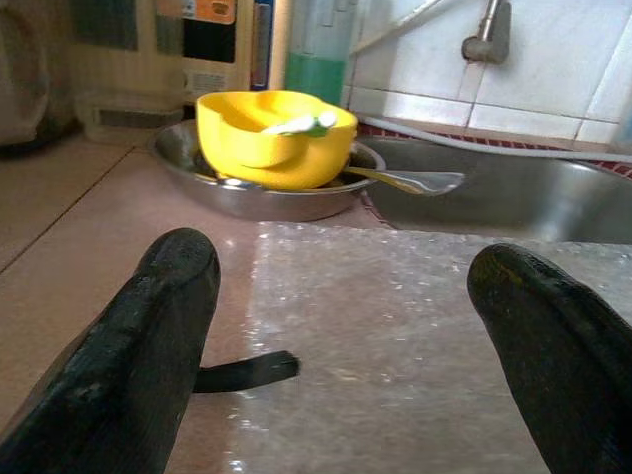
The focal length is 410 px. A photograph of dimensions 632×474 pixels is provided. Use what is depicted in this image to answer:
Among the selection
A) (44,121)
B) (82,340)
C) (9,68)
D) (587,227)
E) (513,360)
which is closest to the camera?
(82,340)

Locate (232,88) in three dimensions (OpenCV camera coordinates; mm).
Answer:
(-81, -145, 395)

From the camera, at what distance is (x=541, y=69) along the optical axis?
595mm

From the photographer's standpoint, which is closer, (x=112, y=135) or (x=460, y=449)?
(x=460, y=449)

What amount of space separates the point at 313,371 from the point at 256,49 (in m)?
0.332

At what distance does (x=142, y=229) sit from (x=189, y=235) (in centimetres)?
15.3

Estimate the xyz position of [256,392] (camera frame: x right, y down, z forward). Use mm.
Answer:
(-19, 51, 132)

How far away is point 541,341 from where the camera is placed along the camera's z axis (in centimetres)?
7.5

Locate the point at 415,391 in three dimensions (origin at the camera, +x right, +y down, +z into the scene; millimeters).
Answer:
(34, 53, 138)

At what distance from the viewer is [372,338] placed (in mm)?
158

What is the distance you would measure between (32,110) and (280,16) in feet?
0.716

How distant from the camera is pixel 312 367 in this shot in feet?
0.466

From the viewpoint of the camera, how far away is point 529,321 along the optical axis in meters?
0.079

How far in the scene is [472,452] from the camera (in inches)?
4.76

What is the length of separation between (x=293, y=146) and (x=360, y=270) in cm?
8.6

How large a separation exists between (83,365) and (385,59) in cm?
59.1

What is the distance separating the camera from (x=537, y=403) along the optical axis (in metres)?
0.075

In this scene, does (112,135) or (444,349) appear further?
(112,135)

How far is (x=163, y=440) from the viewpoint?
0.230ft

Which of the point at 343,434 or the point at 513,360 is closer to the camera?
the point at 513,360

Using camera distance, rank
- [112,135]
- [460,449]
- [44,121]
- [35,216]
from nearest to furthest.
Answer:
[460,449]
[35,216]
[44,121]
[112,135]

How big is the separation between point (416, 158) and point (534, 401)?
0.502 meters

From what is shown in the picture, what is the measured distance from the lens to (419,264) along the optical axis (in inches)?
8.19
